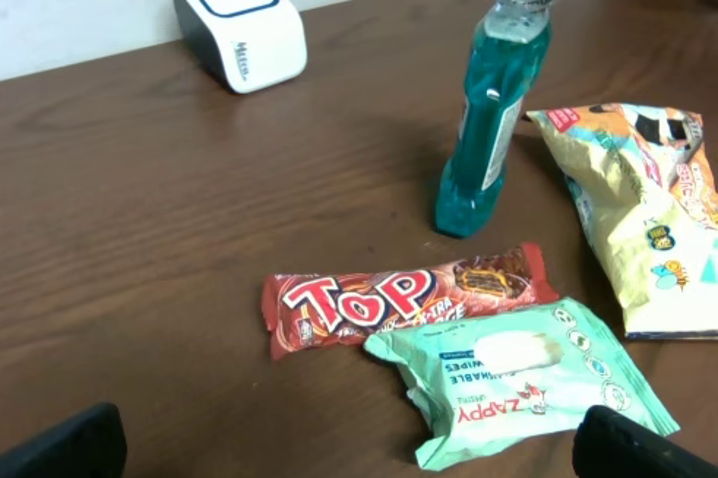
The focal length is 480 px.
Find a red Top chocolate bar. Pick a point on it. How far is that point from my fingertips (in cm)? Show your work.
Where the fingertips would meet: pixel (341, 432), depth ≈ 9.5 cm
Red Top chocolate bar: pixel (322, 309), depth ≈ 25.6 cm
Ahead = object depth - fingertip depth = 25.6 - 9.5 = 16.1 cm
Right of the fingertips ≈ -1.2 cm
Down from the fingertips ≈ -1.0 cm
Distance = sqrt(ahead^2 + right^2 + down^2) = sqrt(16.1^2 + (-1.2)^2 + (-1.0)^2) = 16.2 cm
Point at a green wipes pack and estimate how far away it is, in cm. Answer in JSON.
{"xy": [508, 373], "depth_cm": 21.7}
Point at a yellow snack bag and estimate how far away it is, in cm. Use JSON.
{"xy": [705, 285], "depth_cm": 24.3}
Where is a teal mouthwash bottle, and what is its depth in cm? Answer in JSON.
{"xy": [514, 31], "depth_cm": 23.2}
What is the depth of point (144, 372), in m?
0.253
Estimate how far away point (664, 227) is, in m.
0.259
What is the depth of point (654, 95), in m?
0.464
